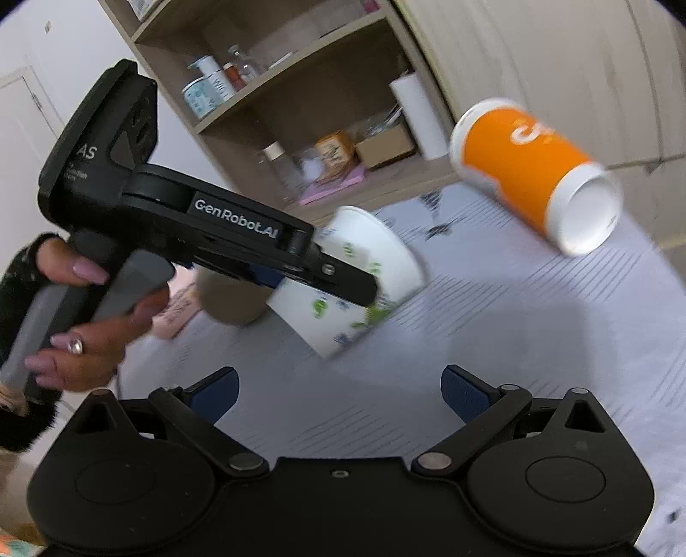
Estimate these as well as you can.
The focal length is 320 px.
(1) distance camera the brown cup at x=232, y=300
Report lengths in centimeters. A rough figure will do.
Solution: About 27 centimeters from the camera.
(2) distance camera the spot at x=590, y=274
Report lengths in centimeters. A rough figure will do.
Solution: About 15 centimeters from the camera.
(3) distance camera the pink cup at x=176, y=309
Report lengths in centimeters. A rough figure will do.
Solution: About 35 centimeters from the camera.
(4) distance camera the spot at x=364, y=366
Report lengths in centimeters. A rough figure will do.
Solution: About 19 centimeters from the camera.
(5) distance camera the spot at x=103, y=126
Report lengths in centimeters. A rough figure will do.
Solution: About 10 centimeters from the camera.
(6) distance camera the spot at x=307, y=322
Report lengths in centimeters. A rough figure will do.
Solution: About 18 centimeters from the camera.
